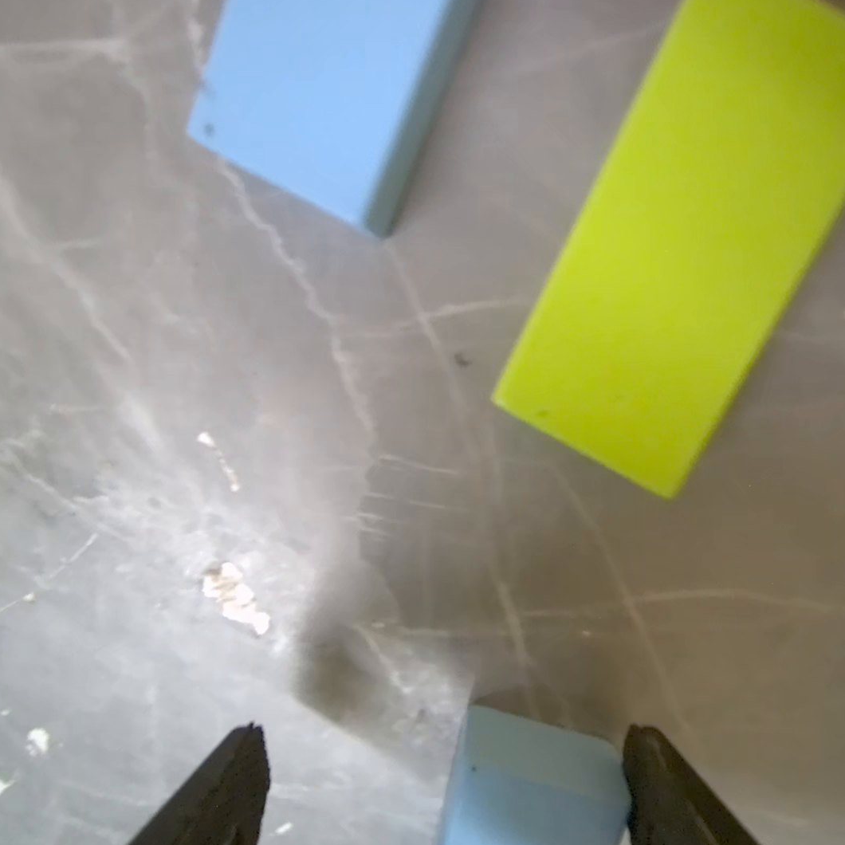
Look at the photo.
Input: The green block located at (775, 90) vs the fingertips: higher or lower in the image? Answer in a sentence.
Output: The green block located at (775, 90) is higher in the image.
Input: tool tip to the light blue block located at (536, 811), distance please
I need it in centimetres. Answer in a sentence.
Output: The light blue block located at (536, 811) sits 1.8 cm from the gripper's fingertips.
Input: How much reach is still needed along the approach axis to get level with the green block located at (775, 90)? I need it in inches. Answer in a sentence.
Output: Along where the gripper points, the separation between its tips and the green block located at (775, 90) is 0.8 in.
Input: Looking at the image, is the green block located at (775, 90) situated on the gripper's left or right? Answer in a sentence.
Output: Relative to the end effector, the green block located at (775, 90) falls on the right.
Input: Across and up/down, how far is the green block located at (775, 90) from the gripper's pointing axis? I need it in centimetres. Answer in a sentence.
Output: The alignment correction needed for the green block located at (775, 90) in the tool frame is 4.4 cm right and 9.6 cm up.
